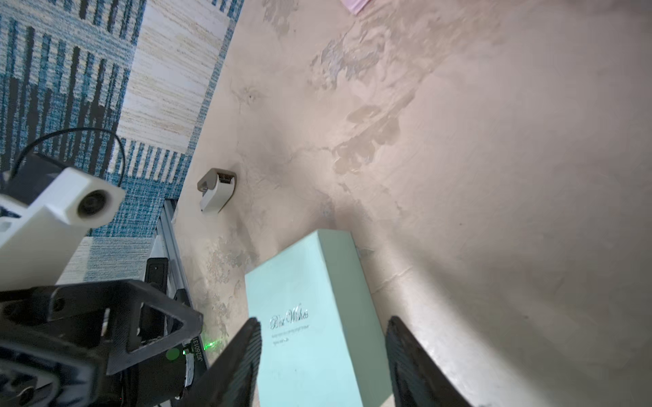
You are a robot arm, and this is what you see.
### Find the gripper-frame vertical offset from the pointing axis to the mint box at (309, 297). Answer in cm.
Down by 2.5 cm.

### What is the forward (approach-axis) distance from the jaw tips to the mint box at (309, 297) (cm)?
Approx. 4.0 cm.

